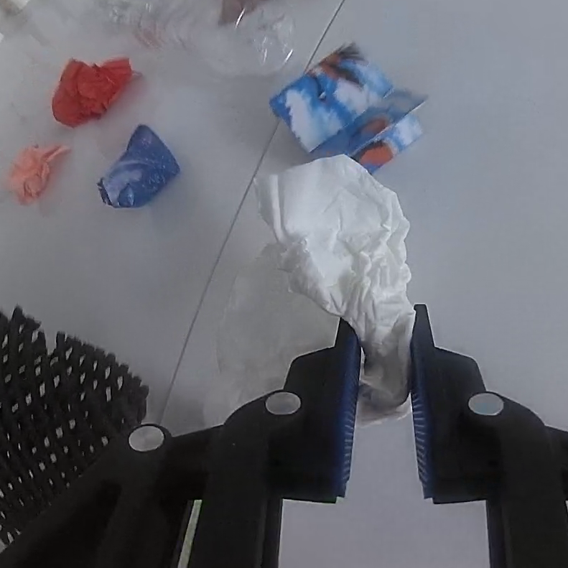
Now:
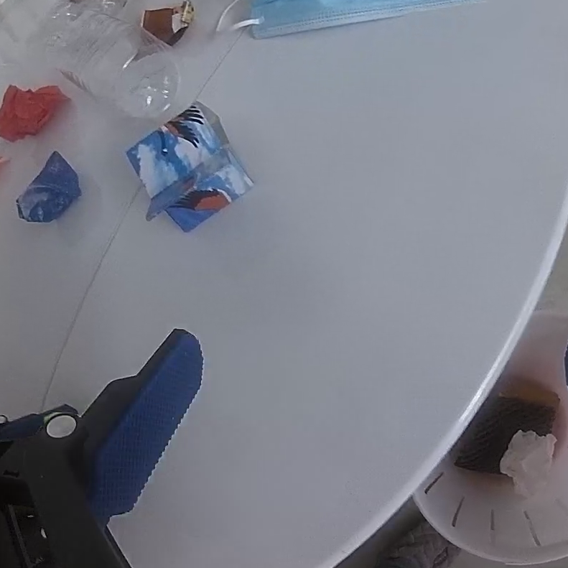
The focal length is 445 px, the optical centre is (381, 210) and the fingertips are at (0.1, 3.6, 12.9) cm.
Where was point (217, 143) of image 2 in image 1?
[386, 85]
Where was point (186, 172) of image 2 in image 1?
[351, 119]
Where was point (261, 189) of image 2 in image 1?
[428, 137]
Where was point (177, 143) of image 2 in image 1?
[337, 87]
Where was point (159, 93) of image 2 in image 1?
[276, 46]
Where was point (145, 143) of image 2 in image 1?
[295, 89]
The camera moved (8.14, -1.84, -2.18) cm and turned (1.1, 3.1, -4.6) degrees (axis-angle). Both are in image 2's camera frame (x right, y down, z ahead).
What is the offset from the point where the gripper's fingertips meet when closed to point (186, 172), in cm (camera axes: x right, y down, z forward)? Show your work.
In image 1: (351, 119)
Lens distortion: too large to triangulate
Depth ~ 21.4 cm
Right of the camera ~ -10.2 cm
Down from the camera ~ -2.0 cm
From the fingertips = (right, down, depth) - fingertips = (-10.2, -2.0, 21.4) - (0.1, 3.6, 12.9) = (-10.3, -5.6, 8.5) cm
Would closing now pinch that exact spot? no
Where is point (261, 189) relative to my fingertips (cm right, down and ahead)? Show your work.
In image 1: (428, 137)
Lens distortion: small
Corrected for the turn = (428, 137) rotated by (-1.1, -3.1, 4.6) degrees = (409, 149)
Shift in x = 409 - 261 = 148 px
Pixels from centre = 409 - 381 = 28 px
Depth = (focal length * move right - pixels from centre * move ahead) / shift = (445 * 8.14 - 28 * (-2.18)) / 148 = (3622.3 - (-61.04)) / 148 = 3683.34 / 148 = 24.9 cm
Right of the camera ~ -7.0 cm
Down from the camera ~ -1.2 cm
From the fingertips = (right, down, depth) - fingertips = (-7.0, -1.2, 24.9) - (0.1, 3.6, 12.9) = (-7.1, -4.8, 12.0) cm
Would closing now pinch that exact spot? no
